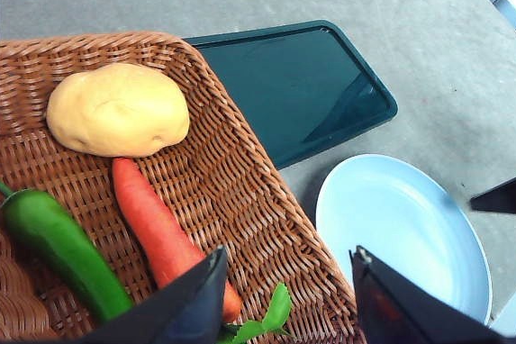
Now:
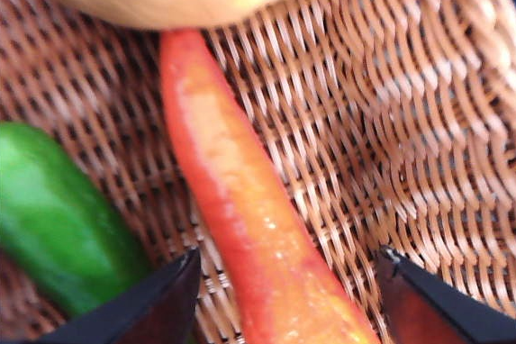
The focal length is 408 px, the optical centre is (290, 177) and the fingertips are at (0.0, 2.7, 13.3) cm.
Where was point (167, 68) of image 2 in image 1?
[118, 172]
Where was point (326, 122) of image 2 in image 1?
[195, 204]
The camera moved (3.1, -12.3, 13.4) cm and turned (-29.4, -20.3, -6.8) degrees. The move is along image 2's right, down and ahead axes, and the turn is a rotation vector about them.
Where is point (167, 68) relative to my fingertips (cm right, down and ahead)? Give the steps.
In image 1: (118, 172)
Lens distortion: small
With the camera's turn undone = (118, 172) rotated by (29.4, 20.3, 6.8) degrees = (276, -65)
Parallax in y = -65 - 68 = -133 px
Pixels from centre = -65 - 177 = -242 px
Depth = (focal length · move down - pixels from centre · move ahead) / parallax = (408 · (-12.3) - (-242) · 13.4) / (-133) = (-5018.4 - (-3242.8)) / (-133) = -1775.6 / (-133) = 13.4 cm
Right of the camera = (x - centre x) · depth / focal length = (167 - 290) · 13.4 / 408 = -4.0 cm
Down from the camera = (y - centre y) · depth / focal length = (68 - 177) · 13.4 / 408 = -3.6 cm
From the fingertips = (right, down, depth) - fingertips = (-4.0, -3.6, 13.4) - (0.0, 2.7, 13.3) = (-4.0, -6.3, 0.1) cm
If I closed now, would that point be between the fingertips? no
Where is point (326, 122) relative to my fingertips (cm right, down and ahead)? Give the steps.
In image 1: (195, 204)
Lens distortion: small
With the camera's turn undone = (195, 204) rotated by (29.4, 20.3, 6.8) degrees = (353, -23)
Parallax in y = -23 - 122 = -145 px
Pixels from centre = -23 - 177 = -200 px
Depth = (focal length · move down - pixels from centre · move ahead) / parallax = (408 · (-12.3) - (-200) · 13.4) / (-145) = (-5018.4 - (-2680)) / (-145) = -2338.4 / (-145) = 16.1 cm
Right of the camera = (x - centre x) · depth / focal length = (326 - 290) · 16.1 / 408 = 1.4 cm
Down from the camera = (y - centre y) · depth / focal length = (122 - 177) · 16.1 / 408 = -2.2 cm
From the fingertips = (right, down, depth) - fingertips = (1.4, -2.2, 16.1) - (0.0, 2.7, 13.3) = (1.4, -4.9, 2.8) cm
If I closed now, would that point be between the fingertips? no
